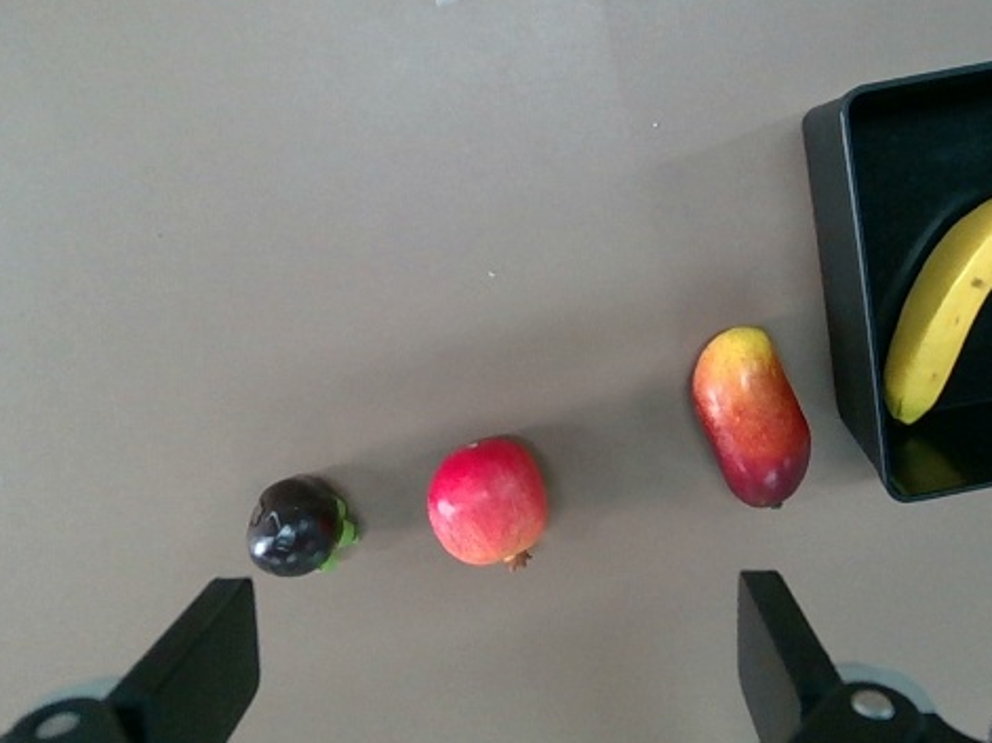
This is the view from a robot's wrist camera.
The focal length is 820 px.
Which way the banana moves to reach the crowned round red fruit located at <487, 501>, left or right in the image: left.
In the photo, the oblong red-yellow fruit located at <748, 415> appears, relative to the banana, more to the left.
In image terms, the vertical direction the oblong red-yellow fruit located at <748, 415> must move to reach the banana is up.
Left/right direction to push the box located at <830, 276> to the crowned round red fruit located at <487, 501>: left.
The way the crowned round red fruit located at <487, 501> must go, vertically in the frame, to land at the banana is up.
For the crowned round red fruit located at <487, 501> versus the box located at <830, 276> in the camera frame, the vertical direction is down.
